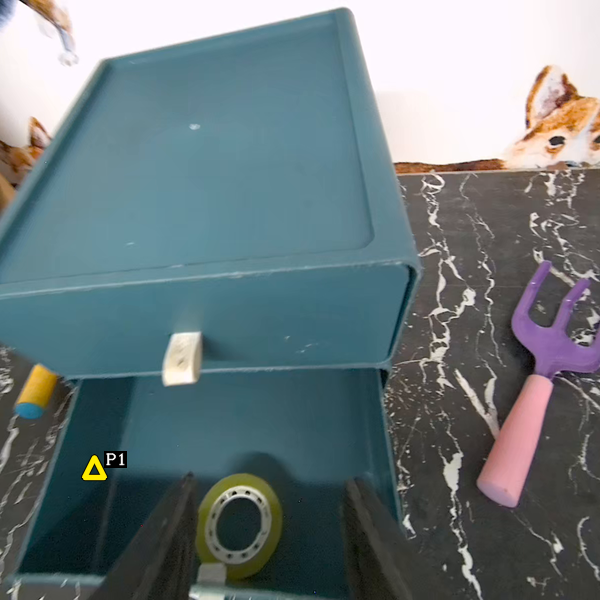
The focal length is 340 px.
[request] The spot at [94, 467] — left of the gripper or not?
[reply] Yes
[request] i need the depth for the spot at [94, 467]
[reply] The spot at [94, 467] is at a depth of 227 millimeters.
